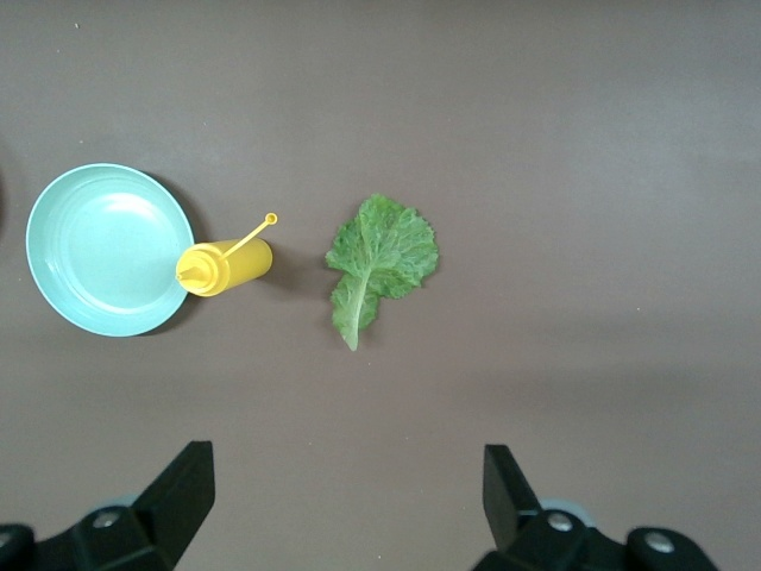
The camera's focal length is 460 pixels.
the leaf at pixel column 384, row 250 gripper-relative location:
Right 0.6 in; up 2.4 in; forward 14.4 in
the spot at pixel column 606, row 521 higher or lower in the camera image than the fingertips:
Lower
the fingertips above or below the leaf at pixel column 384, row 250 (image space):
Below
